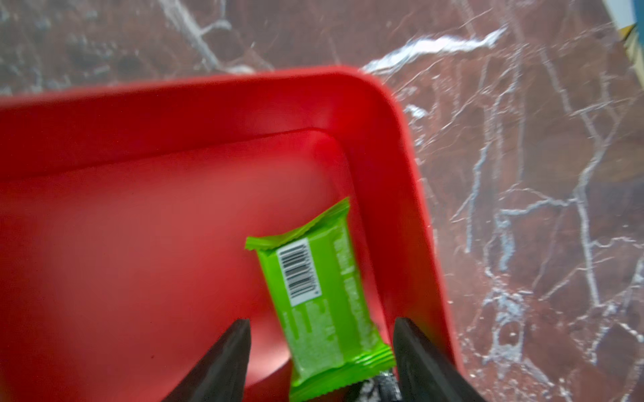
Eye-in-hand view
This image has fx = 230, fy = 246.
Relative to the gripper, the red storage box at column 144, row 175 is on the left.
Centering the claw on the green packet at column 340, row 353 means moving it 0.4 inches right and 0.8 inches down.
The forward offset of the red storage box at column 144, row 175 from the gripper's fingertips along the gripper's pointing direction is 1.5 inches.
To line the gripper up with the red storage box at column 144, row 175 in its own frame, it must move 2.0 inches up.
